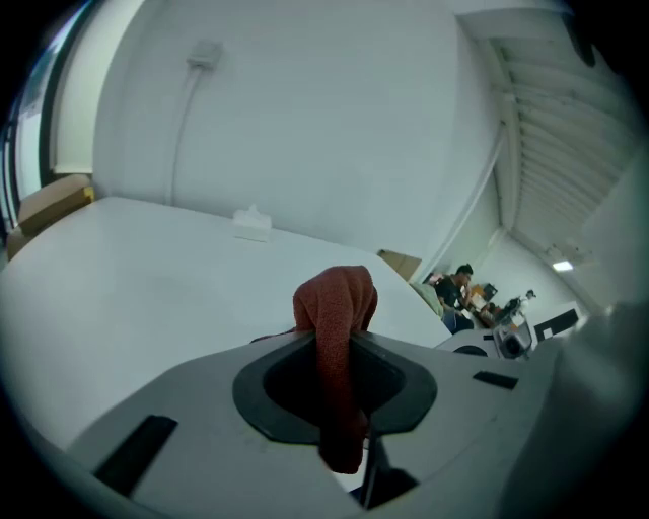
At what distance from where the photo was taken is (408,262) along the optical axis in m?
1.154

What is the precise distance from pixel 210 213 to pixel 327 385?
0.602m

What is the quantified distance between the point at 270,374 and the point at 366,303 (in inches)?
3.29

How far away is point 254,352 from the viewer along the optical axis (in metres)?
0.069

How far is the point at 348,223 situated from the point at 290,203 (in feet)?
0.965

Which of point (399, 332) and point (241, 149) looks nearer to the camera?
point (399, 332)

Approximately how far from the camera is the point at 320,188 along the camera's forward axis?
56.6 cm

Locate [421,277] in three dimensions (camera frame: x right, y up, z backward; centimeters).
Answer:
(99.2, -20.7, -146.1)

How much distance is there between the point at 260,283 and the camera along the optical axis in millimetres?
280

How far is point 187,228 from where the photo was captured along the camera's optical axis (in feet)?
1.004

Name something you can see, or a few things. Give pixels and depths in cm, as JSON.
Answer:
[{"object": "red-brown cloth", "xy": [334, 303], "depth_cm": 10.4}]

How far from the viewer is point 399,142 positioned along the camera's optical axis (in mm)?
559

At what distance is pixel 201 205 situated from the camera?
0.424 meters

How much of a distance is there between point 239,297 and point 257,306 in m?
0.034

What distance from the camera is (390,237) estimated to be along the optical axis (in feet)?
2.969

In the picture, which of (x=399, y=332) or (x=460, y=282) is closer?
(x=399, y=332)

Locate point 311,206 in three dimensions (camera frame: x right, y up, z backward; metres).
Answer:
(-0.063, 0.208, -0.598)

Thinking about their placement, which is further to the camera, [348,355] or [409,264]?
[409,264]
